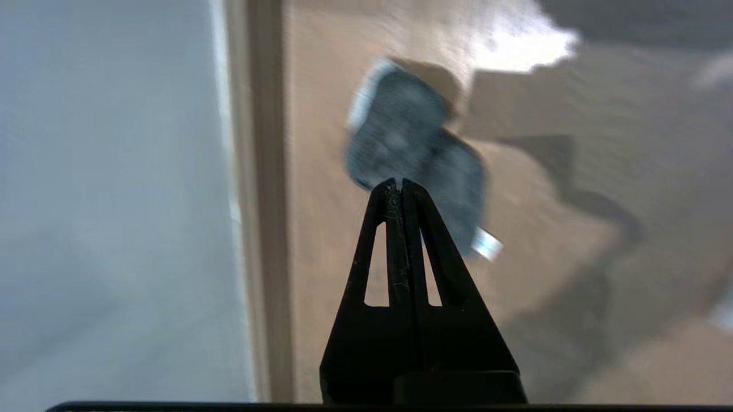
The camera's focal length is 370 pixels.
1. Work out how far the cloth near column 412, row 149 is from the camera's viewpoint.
264 millimetres
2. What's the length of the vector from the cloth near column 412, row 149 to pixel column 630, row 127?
158 millimetres
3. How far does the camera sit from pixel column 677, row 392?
338 millimetres
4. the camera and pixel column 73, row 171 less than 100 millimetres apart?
no
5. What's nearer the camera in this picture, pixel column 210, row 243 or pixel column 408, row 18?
pixel column 408, row 18
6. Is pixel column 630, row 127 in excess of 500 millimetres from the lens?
no
